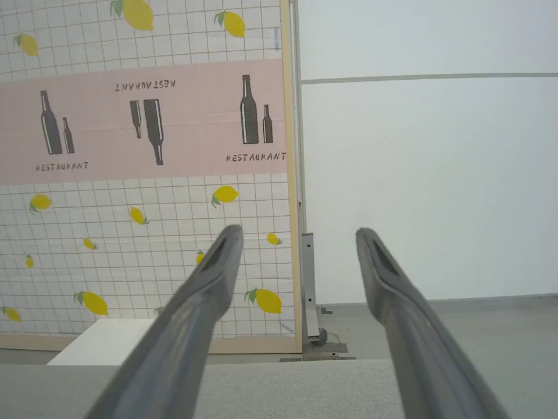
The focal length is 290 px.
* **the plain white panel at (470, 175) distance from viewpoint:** 84.0 centimeters
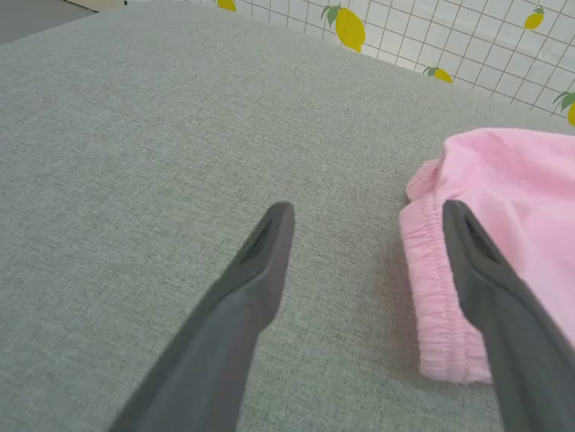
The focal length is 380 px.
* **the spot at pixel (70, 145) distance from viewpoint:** 24.0 centimeters
